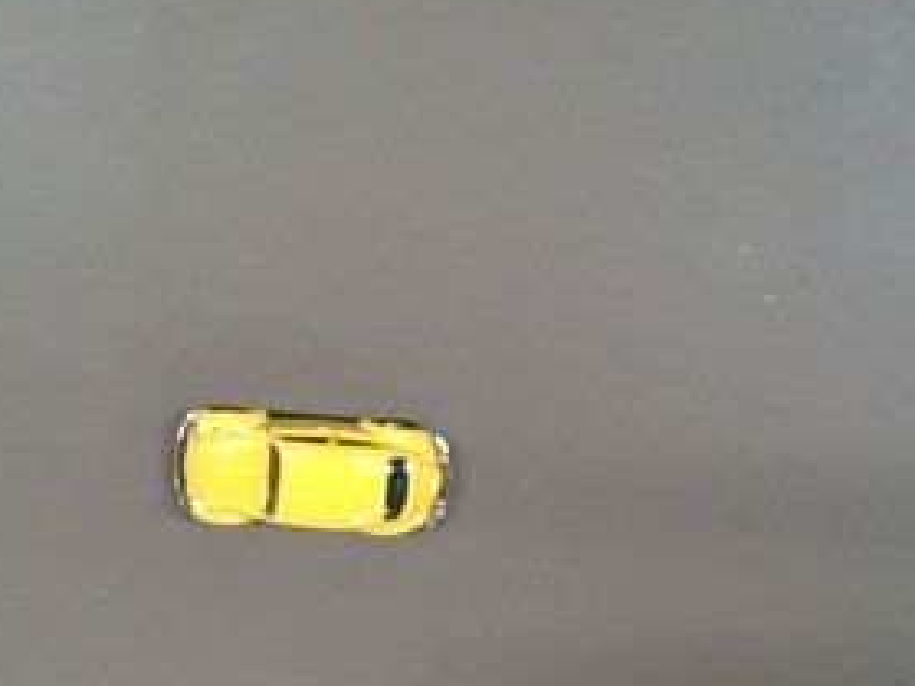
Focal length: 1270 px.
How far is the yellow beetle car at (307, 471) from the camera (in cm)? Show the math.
True size ~ 11.2 cm
Endpoints: (176, 462), (451, 482)
Apparent size = sqrt((451 - 176)**2 + (482 - 462)**2) = 276 px
Distance = focal length * true size / apparent size = 1270 * 11.2 / 276 = 51.5 cm
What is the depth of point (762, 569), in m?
0.553
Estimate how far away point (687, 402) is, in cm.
53.5
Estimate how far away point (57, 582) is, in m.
0.540
